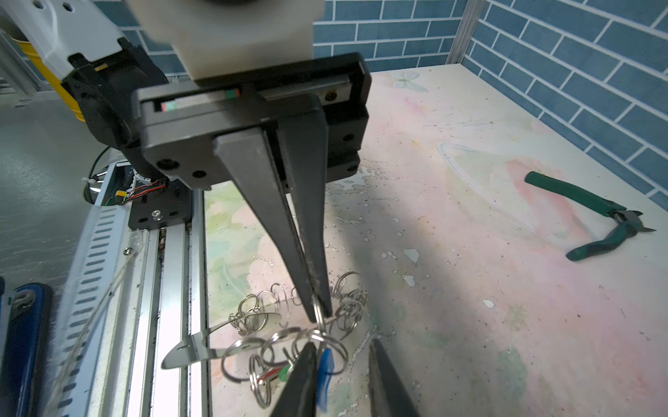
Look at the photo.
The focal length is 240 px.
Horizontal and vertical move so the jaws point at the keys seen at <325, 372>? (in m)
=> Left 0.005 meters and down 0.011 meters.
